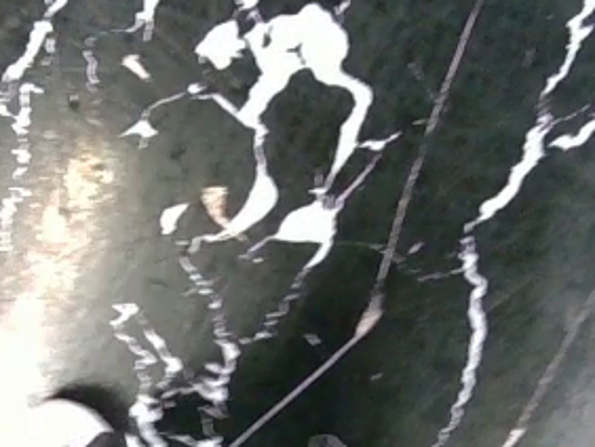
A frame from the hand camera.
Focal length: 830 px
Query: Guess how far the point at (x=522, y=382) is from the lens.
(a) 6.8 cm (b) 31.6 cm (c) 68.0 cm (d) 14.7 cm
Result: d
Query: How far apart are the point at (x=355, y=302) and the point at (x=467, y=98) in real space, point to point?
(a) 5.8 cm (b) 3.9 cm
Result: b
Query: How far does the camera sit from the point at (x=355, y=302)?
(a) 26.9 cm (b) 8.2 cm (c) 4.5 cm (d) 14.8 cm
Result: d
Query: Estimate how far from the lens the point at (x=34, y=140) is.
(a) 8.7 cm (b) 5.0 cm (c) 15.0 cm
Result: c
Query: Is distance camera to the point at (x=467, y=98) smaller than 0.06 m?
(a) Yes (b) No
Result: b
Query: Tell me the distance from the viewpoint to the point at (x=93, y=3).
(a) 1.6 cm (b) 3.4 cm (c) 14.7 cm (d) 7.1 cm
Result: c
